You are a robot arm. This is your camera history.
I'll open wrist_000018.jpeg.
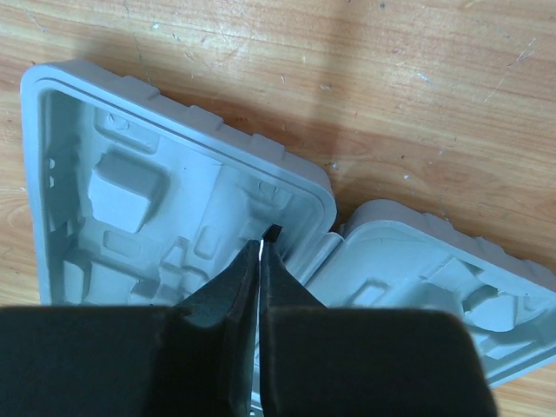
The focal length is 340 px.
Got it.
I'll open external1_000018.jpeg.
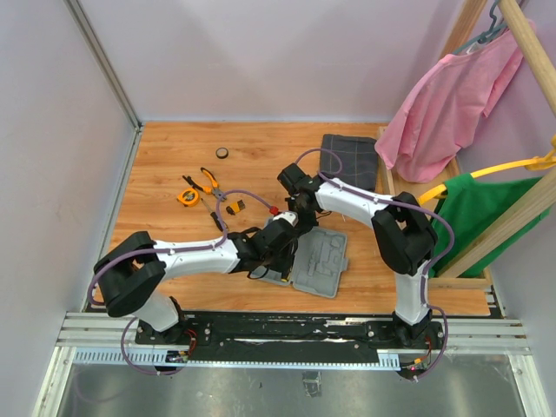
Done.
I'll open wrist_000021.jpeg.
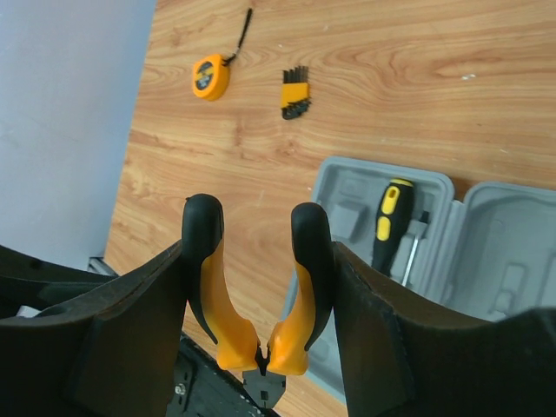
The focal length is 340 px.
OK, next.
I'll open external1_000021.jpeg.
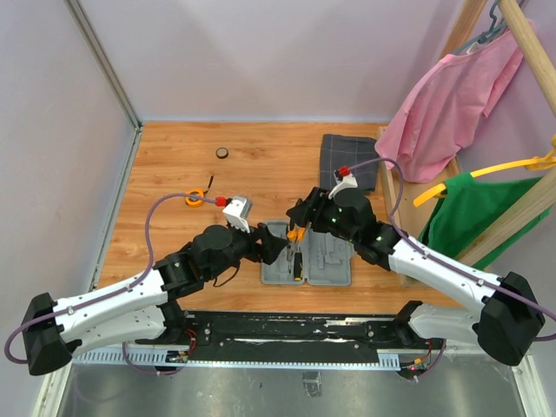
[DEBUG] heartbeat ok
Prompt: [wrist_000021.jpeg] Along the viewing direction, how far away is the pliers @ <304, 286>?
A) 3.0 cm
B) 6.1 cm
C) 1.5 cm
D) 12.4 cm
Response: D) 12.4 cm

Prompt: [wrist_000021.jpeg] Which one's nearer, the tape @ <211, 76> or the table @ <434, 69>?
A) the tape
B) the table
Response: B) the table

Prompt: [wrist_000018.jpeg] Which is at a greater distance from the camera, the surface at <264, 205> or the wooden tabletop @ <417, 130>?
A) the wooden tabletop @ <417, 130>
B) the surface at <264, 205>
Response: B) the surface at <264, 205>

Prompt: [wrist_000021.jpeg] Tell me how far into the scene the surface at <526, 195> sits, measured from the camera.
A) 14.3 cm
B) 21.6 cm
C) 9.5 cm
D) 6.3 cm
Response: B) 21.6 cm

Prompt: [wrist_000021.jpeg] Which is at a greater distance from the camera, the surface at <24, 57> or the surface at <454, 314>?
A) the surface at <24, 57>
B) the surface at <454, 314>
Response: A) the surface at <24, 57>

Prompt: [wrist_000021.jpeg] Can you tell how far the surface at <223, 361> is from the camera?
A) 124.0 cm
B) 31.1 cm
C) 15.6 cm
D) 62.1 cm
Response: C) 15.6 cm

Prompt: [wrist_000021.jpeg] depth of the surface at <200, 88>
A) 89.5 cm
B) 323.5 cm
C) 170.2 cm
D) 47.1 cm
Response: D) 47.1 cm

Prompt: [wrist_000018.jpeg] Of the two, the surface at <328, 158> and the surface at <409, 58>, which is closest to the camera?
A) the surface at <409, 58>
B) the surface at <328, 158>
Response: A) the surface at <409, 58>

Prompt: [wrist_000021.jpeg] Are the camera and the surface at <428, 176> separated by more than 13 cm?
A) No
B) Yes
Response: B) Yes

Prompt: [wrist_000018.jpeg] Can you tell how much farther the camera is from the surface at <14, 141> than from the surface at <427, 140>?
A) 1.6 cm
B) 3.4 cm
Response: B) 3.4 cm

